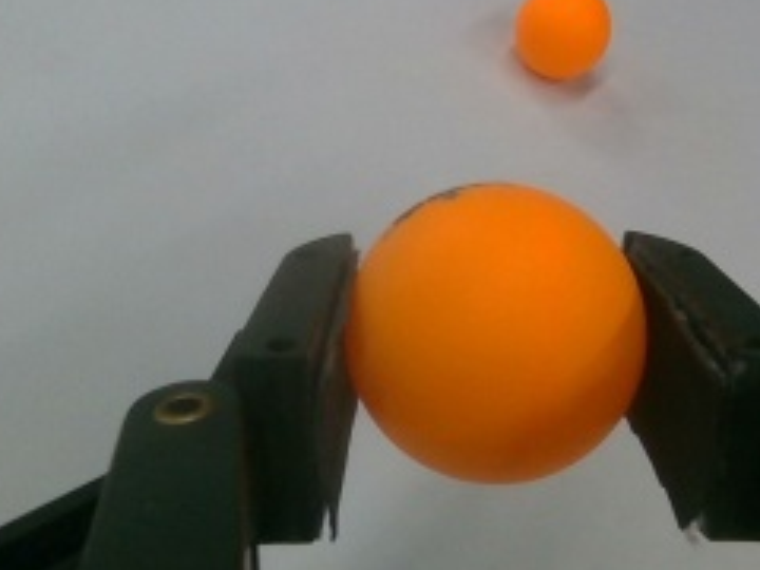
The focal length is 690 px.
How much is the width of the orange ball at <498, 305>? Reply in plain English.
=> 3.4 cm
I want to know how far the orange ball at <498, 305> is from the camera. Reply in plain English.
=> I'd estimate 6.6 cm.
